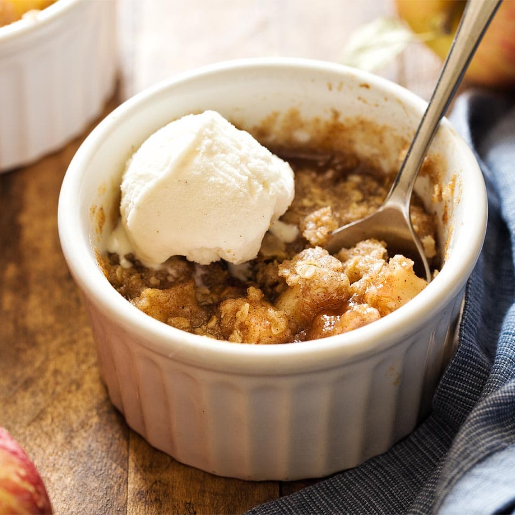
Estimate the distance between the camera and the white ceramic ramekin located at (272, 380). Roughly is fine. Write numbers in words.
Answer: Twenty-six centimetres.
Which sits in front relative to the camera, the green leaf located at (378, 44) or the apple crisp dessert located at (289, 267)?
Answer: The apple crisp dessert.
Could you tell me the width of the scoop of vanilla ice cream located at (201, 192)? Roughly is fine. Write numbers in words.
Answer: Four centimetres.
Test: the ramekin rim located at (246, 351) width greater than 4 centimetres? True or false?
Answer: True.
